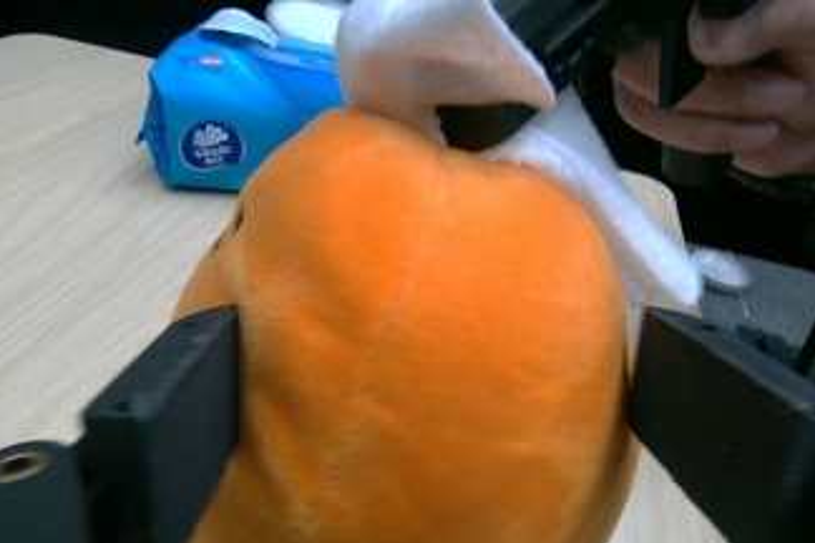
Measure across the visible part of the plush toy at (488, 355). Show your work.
Actual size ≈ 6.0 cm
Endpoints: (242, 355), (625, 355)
Apparent size = 625 - 242 = 383 px
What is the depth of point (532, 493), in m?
0.079
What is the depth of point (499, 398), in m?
0.074
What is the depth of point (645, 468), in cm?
21.2
